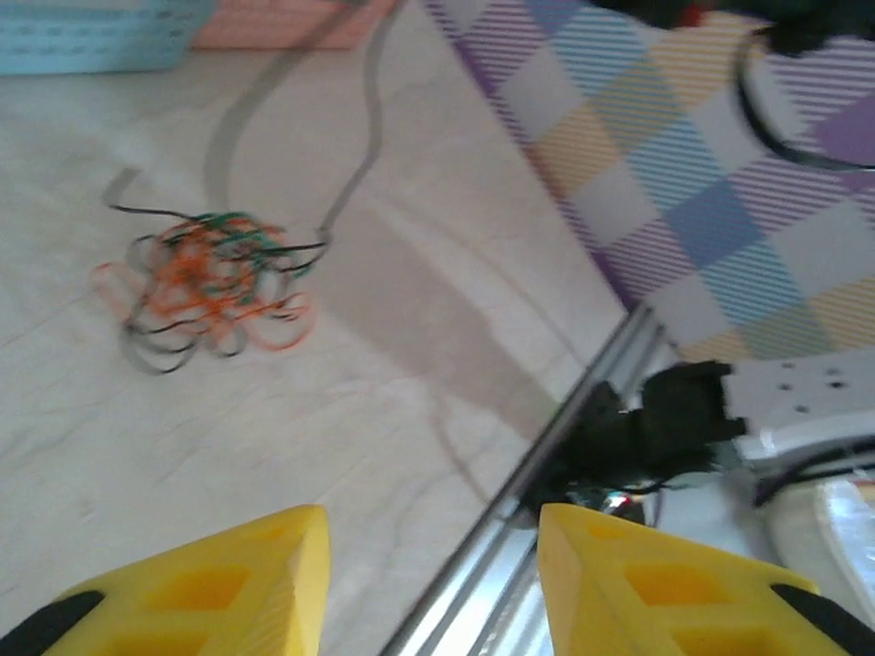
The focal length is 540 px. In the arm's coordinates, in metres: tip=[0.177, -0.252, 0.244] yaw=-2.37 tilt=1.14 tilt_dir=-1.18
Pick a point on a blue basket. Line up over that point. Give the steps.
Blue basket: pixel (44, 40)
Where the gripper would land: (122, 610)
Gap right in the picture ≈ -0.123 m
Gap up in the picture ≈ 0.270 m
Picture right, in the arm's axes = (cos(yaw), sin(yaw)) = (cos(-2.37), sin(-2.37)) = (-0.717, -0.697)
Picture up, in the arm's axes = (-sin(yaw), cos(yaw)) = (0.697, -0.717)
Move = gap right * picture right + gap up * picture up = -0.123 * (-0.717, -0.697) + 0.270 * (0.697, -0.717) = (0.276, -0.108) m
New position = tip + move = (0.177, -0.252) + (0.276, -0.108) = (0.453, -0.360) m
Length of the move = sqrt(0.276^2 + (-0.108)^2) = 0.296 m
Lined up before the move (within 0.02 m)? 0.296 >= 0.02, so no
